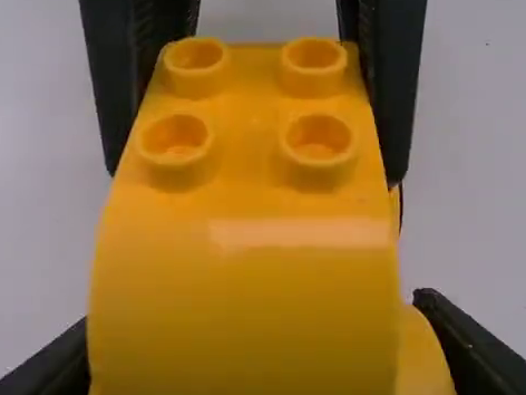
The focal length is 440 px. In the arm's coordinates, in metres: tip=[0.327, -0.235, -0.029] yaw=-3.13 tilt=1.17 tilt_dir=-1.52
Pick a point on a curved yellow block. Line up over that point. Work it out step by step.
Curved yellow block: pixel (296, 237)
Where the gripper would land: (274, 315)
Offset right in the picture ≈ 0.008 m
Offset up in the picture ≈ -0.010 m (as if seen from straight overhead; perspective puts the point's pixel above the landing spot)
Picture right, in the arm's axes = (cos(yaw), sin(yaw)) = (cos(-3.13), sin(-3.13)) = (-1.000, -0.012)
Picture up, in the arm's axes = (-sin(yaw), cos(yaw)) = (0.012, -1.000)
Move = offset right × picture right + offset up × picture up = 0.008 × (-1.000, -0.012) + (-0.010) × (0.012, -1.000) = (-0.008, 0.010) m
New position = tip + move = (0.327, -0.235) + (-0.008, 0.010) = (0.319, -0.225) m
Length of the move = √((-0.008)² + 0.010²) = 0.013 m
Lined up before moving (within 0.02 m)? 0.013 < 0.02, so yes
